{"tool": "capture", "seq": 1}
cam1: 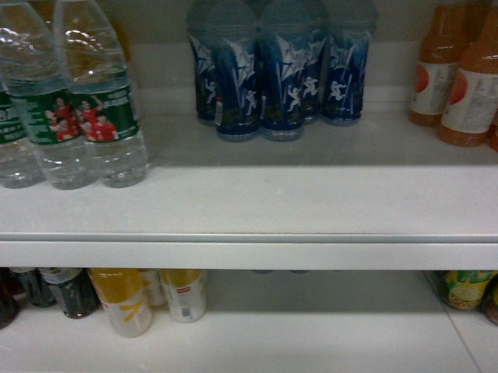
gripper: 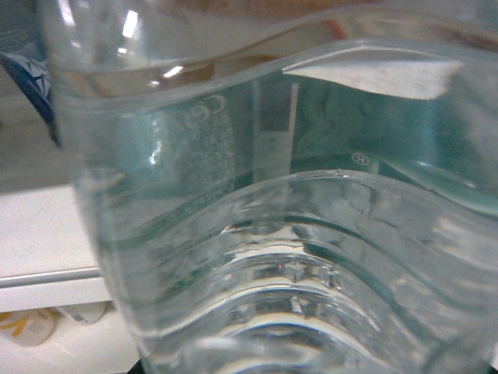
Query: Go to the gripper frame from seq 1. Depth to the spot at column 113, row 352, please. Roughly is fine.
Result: 53 centimeters
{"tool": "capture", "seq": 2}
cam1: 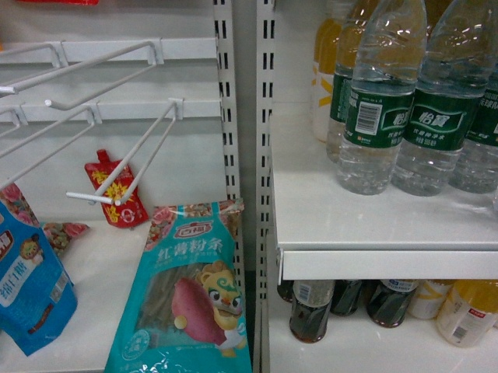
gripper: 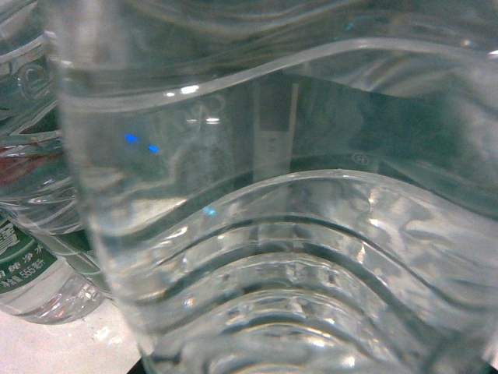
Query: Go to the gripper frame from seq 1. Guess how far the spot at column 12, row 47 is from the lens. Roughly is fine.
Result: 34 centimeters
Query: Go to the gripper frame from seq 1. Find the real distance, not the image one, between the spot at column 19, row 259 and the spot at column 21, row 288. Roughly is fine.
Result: 4 centimeters
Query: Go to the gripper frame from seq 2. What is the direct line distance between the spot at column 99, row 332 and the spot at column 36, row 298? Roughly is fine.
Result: 5 centimeters
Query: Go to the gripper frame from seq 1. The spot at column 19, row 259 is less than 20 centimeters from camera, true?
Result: nope
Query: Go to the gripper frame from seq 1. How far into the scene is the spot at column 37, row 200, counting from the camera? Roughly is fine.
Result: 39 centimeters
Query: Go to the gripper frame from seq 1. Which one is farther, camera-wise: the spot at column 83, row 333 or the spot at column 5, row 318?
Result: the spot at column 83, row 333
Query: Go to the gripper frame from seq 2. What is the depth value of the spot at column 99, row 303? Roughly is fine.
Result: 21 centimeters
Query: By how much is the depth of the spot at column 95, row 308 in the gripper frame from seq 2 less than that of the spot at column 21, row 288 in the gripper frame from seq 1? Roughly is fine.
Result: 9 centimeters
